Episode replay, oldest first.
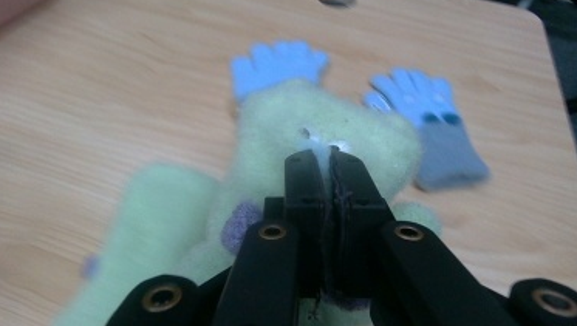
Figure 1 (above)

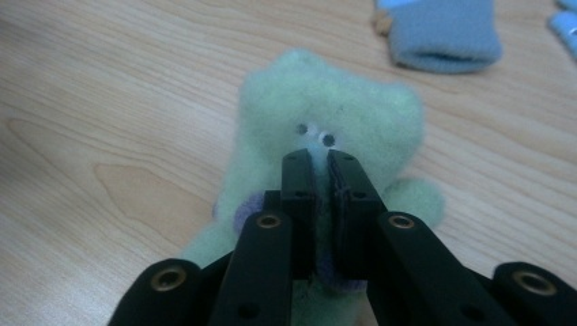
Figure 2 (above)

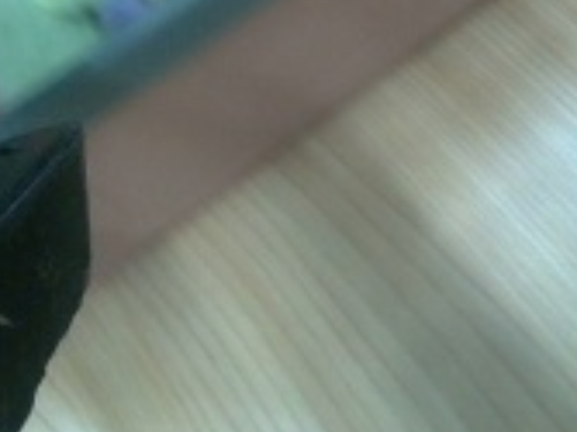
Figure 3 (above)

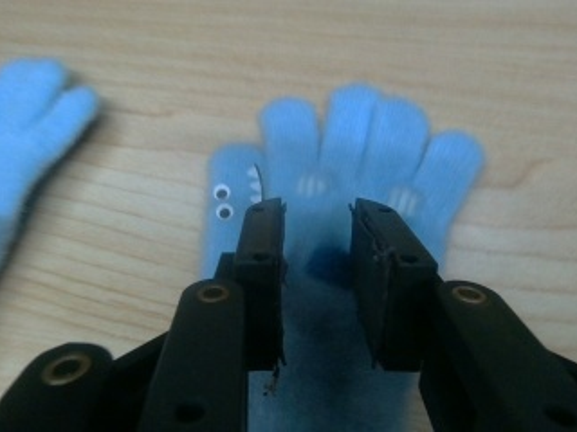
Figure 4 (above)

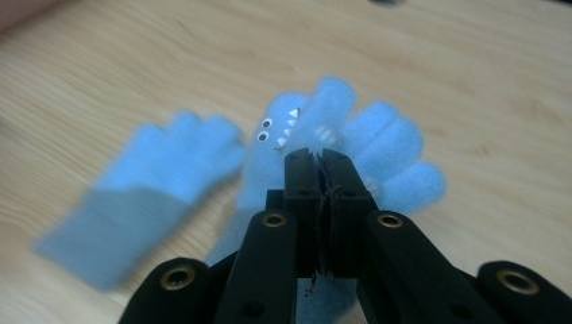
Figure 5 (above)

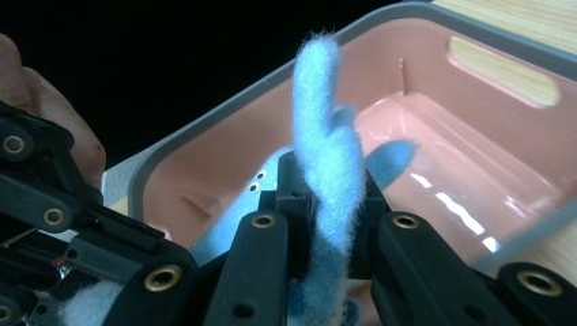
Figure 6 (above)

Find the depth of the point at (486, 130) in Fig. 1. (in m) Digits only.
0.290
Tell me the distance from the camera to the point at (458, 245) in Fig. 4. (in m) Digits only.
0.127
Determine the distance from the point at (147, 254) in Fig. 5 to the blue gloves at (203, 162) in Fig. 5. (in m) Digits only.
0.063
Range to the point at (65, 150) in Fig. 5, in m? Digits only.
0.211
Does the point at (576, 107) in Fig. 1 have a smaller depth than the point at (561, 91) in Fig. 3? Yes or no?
No.
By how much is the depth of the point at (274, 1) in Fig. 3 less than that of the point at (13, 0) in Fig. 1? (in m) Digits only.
0.145
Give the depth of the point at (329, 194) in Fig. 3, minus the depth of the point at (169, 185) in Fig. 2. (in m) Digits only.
0.085
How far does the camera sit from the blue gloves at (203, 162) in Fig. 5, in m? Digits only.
0.192
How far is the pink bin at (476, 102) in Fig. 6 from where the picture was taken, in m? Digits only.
0.223
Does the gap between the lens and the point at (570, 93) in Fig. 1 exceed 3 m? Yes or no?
No.
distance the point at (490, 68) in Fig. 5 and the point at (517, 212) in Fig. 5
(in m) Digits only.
0.144
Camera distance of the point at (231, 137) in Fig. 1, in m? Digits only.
0.262
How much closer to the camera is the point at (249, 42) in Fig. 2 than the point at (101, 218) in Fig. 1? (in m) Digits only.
0.031
